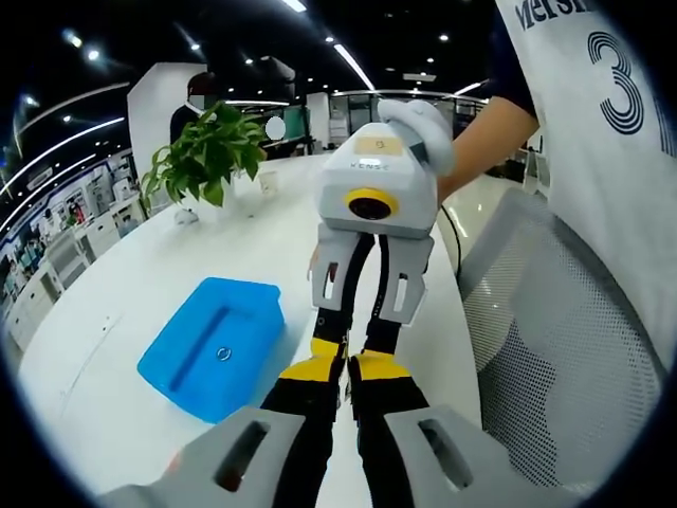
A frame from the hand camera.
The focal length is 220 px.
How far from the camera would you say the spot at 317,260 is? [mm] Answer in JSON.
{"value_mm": 166}
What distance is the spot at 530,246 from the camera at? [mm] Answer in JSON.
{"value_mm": 202}
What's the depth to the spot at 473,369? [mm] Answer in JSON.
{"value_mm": 184}
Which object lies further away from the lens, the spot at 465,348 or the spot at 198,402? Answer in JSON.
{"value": "spot at 465,348"}
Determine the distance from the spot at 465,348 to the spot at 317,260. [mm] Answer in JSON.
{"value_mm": 192}
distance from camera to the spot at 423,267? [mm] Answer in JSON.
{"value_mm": 146}
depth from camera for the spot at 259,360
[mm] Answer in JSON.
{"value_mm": 203}
